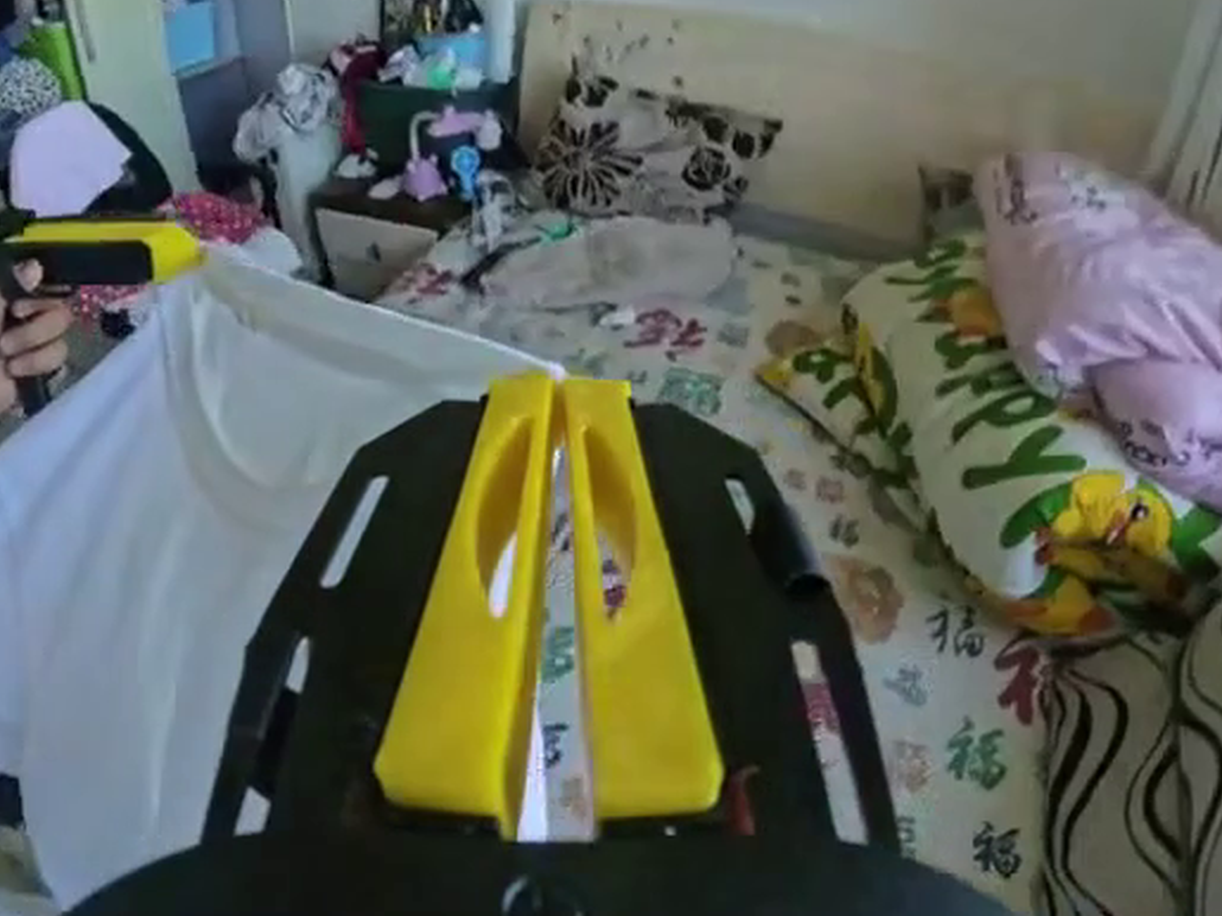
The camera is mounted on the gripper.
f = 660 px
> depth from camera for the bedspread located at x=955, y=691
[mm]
I'd say 755 millimetres.
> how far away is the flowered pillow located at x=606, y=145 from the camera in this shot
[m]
I'd say 1.609 metres.
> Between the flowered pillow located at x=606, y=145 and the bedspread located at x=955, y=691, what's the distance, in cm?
Estimated: 140.1 centimetres.
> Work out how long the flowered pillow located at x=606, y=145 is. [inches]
My estimate is 21.3 inches.
